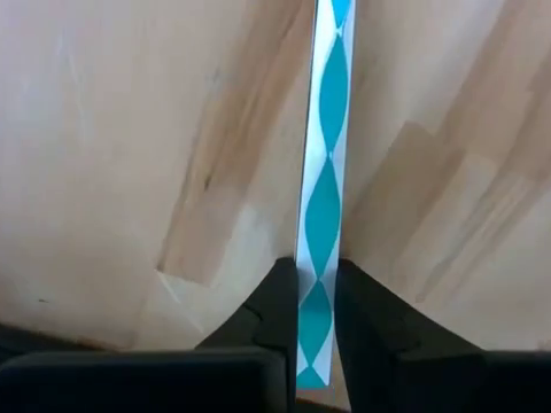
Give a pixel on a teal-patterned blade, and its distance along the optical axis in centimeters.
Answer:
(321, 195), 8.8 centimeters

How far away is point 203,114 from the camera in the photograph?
0.085m

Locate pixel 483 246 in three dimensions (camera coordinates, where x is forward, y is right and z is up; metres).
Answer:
(0.100, 0.057, -0.011)

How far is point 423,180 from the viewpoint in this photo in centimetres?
9.1

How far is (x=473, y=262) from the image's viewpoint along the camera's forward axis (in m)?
0.103

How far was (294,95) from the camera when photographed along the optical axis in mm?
81

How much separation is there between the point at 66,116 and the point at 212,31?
4.0cm

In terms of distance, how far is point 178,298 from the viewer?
116mm

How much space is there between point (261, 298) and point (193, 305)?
47 mm

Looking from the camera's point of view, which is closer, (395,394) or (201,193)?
(395,394)

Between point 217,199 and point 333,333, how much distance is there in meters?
0.047

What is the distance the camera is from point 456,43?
0.074 meters

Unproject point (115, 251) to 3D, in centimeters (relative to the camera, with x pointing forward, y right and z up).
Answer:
(10.7, -4.6, -1.3)

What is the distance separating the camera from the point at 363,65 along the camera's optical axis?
0.253ft

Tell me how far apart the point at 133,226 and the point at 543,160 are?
10.5 cm

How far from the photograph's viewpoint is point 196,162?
91mm
